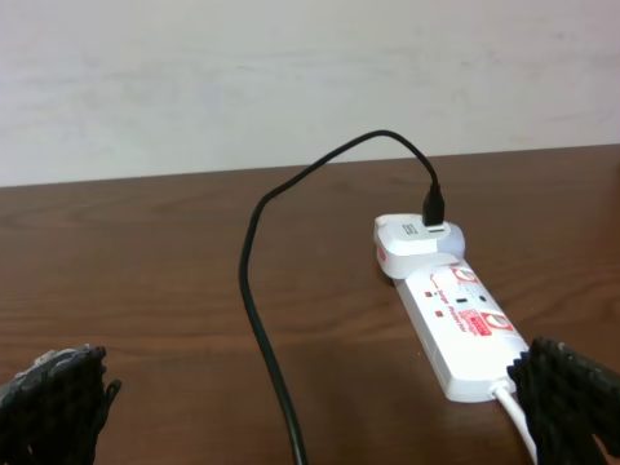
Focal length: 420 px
distance camera to the surface at (x=61, y=264): 42.3 cm
Euclidean distance the white adapter at pixel (x=410, y=239) to the surface at (x=589, y=212): 27.2 cm
depth reading for the white adapter at pixel (x=410, y=239): 34.8 cm
proximity winner the surface at (x=548, y=258) vs the surface at (x=589, y=212): the surface at (x=548, y=258)
nearer to lens (the surface at (x=483, y=319) / the surface at (x=361, y=200)): the surface at (x=483, y=319)
depth of the surface at (x=527, y=48): 57.1 cm
the surface at (x=72, y=212) to the surface at (x=61, y=264) dist: 12.1 cm
